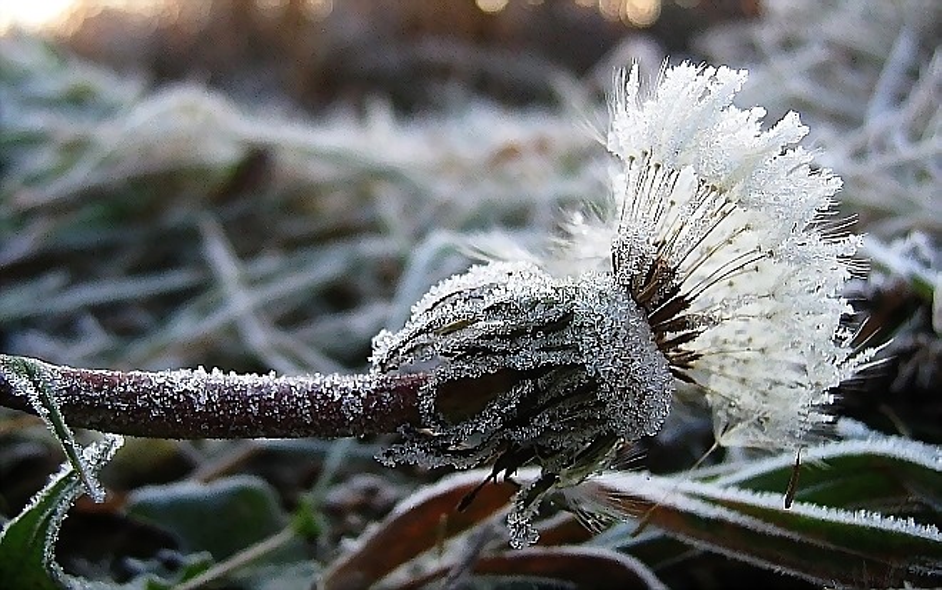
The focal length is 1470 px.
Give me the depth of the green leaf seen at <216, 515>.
14.1 centimetres
